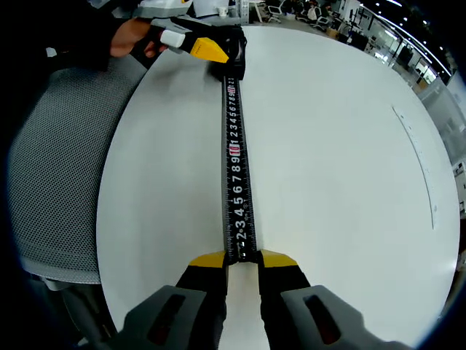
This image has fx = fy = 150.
how wide the black tape measure is in inches? A rough figure will do. Answer in JSON.
=> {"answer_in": 1}
Find the distance between the black tape measure and the camera. Answer in inches. A rough figure will do. Answer in JSON.
=> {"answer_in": 5}
